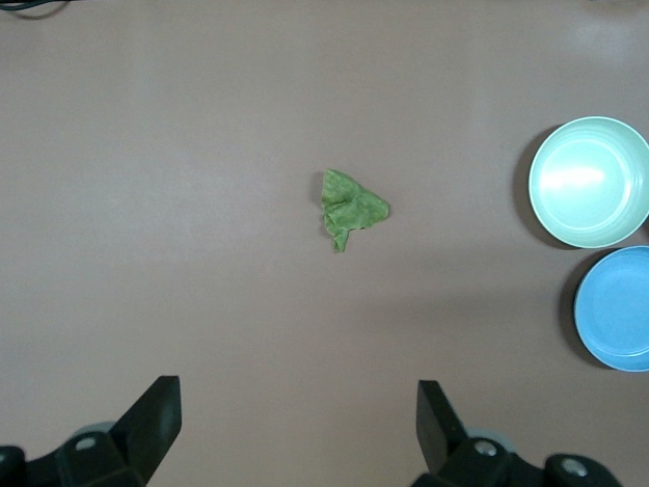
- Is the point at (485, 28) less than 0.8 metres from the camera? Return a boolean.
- true
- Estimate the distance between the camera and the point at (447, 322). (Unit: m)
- approx. 0.636 metres
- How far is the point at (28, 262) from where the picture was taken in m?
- approx. 0.623 metres
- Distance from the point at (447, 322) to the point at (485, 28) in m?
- approx. 0.459 metres
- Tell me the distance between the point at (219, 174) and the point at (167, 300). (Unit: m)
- approx. 0.213 metres
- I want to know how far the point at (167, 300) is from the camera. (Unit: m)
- approx. 0.628 metres
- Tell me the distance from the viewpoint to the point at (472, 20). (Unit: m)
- approx. 0.616 metres
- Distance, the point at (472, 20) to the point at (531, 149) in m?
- approx. 0.217 metres
